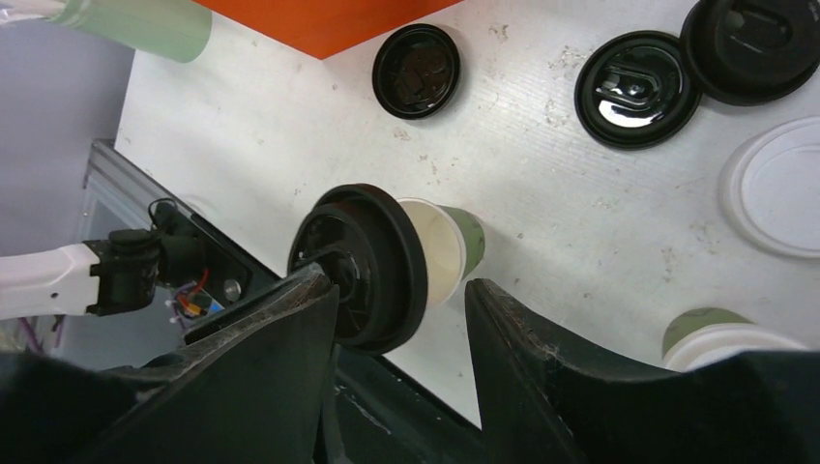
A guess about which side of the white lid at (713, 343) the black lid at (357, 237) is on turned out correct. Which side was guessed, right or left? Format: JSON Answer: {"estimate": "left"}
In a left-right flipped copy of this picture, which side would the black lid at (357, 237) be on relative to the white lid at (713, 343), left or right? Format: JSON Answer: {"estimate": "right"}
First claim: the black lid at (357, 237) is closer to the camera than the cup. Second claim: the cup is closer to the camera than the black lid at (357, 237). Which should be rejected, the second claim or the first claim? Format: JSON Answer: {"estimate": "the second claim"}
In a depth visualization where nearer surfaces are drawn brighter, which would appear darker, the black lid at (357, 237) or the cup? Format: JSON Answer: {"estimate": "the cup"}
